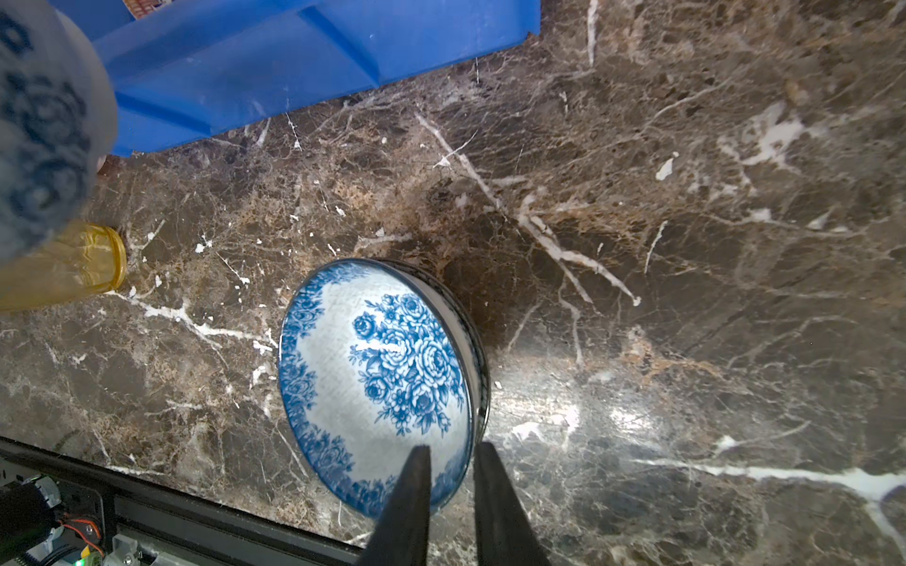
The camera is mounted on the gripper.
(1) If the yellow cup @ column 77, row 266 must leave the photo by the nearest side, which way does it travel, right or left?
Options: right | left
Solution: left
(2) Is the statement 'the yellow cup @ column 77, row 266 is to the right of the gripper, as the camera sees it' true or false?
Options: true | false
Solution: false
